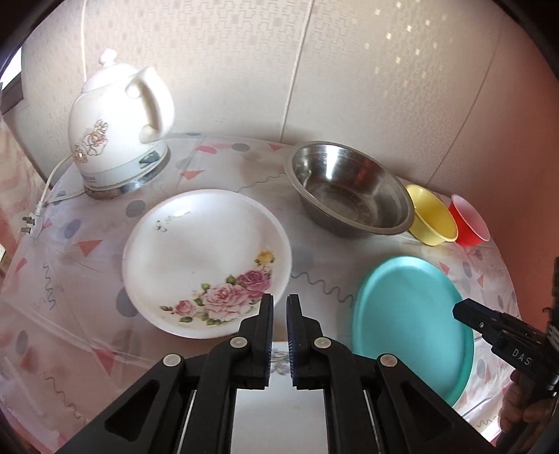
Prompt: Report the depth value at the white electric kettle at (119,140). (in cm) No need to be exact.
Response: 17 centimeters

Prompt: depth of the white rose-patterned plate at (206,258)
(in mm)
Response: 196 millimeters

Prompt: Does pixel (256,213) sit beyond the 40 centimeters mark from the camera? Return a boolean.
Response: false

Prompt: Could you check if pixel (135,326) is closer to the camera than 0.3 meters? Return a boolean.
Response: true

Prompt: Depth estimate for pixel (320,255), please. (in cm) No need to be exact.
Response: 22 centimeters

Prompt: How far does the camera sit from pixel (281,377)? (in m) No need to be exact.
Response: 0.15 meters

